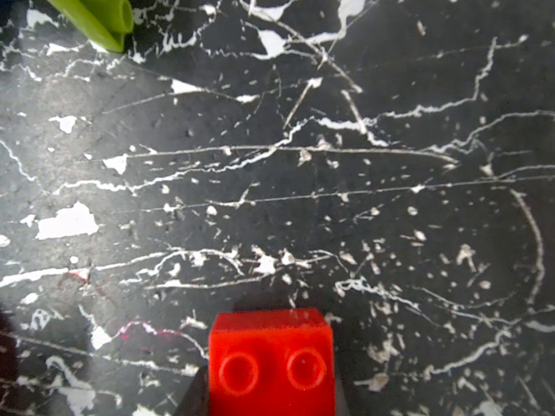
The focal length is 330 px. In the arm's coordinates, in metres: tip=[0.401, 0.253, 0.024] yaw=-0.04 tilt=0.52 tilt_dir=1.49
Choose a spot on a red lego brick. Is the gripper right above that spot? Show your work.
Red lego brick: at (272, 390)
Where the gripper would land: (277, 385)
Gap right in the picture ~ -0.002 m
Gap up in the picture ~ 0.005 m
Picture right, in the arm's axes = (cos(yaw), sin(yaw)) = (cos(-0.04), sin(-0.04)) = (0.999, -0.040)
Picture up, in the arm's axes = (-sin(yaw), cos(yaw)) = (0.040, 0.999)
Move = gap right * picture right + gap up * picture up = -0.002 * (0.999, -0.040) + 0.005 * (0.040, 0.999) = (-0.002, 0.005) m
Goal = tip + move = (0.401, 0.253) + (-0.002, 0.005) = (0.399, 0.258) m
Distance to move = sqrt((-0.002)**2 + 0.005**2) = 0.005 m
Lined up (within 0.02 m)? 0.005 < 0.02, so yes
